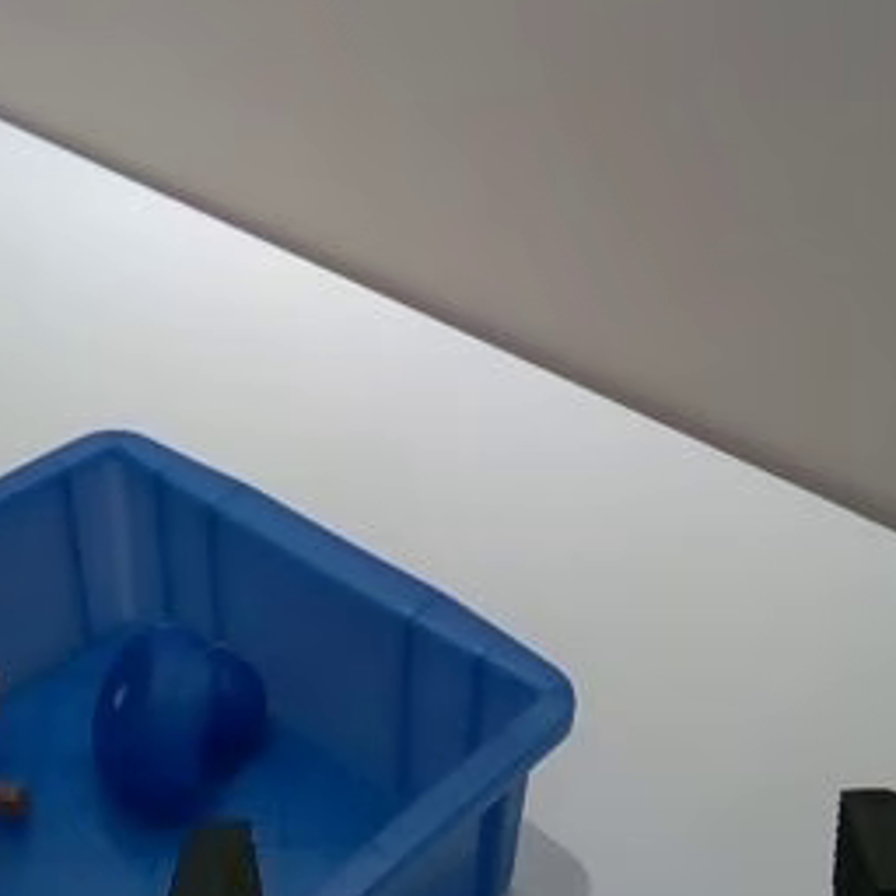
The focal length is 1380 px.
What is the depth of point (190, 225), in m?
0.687
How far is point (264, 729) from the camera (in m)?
0.409
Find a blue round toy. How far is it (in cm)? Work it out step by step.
Position in the image: (183, 701)
Endpoints: (133, 809), (213, 649)
Span in the image = √((213 - 133)² + (809 - 649)²) = 179 px
Actual span ≈ 4.8 cm
Depth = focal length × actual span / span in the image = 1380 × 4.8 / 179 = 37.0 cm
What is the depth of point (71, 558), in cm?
41.4
